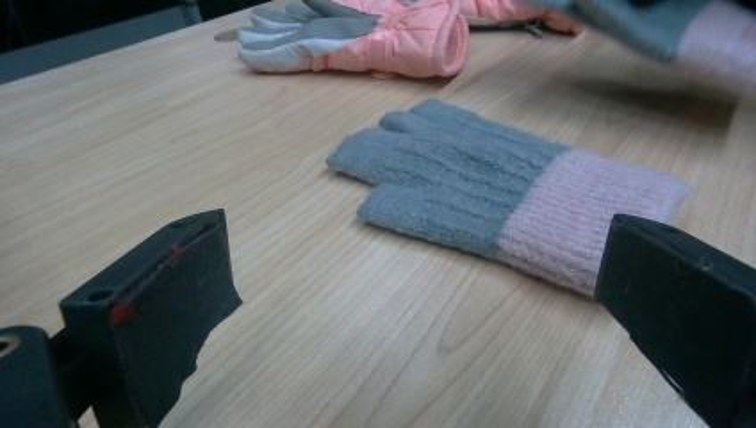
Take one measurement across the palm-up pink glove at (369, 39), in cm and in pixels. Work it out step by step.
Actual span ≈ 19.9 cm
Edges: (239, 39), (468, 39)
Apparent span = 468 - 239 = 229 px
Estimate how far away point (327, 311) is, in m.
0.149
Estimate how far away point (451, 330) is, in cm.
14.0
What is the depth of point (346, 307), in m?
0.150
